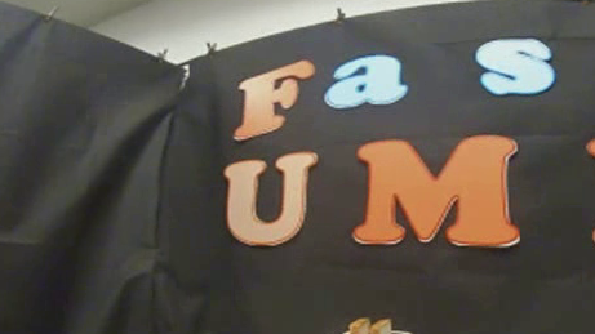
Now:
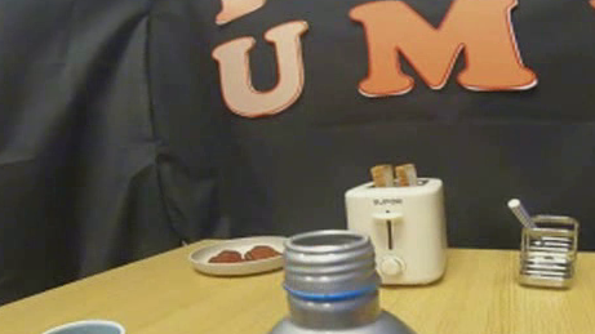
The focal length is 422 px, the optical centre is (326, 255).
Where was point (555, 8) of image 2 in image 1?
[551, 155]
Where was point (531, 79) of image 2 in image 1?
[514, 236]
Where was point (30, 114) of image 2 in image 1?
[45, 199]
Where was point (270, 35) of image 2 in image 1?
[281, 163]
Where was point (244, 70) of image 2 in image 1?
[251, 195]
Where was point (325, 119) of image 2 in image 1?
[318, 258]
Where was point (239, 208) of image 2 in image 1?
[223, 326]
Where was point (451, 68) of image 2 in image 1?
[441, 222]
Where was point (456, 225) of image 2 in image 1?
out of view
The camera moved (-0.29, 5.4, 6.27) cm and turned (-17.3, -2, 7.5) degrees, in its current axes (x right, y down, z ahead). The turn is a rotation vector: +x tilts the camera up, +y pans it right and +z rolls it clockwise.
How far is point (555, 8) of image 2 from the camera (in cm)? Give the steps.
Same point in image 1: (551, 155)
Lens distortion: too large to triangulate
Estimated depth ≈ 56.9 cm
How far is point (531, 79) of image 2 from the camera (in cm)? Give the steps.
Same point in image 1: (514, 236)
Lens distortion: too large to triangulate
Estimated depth ≈ 65.3 cm
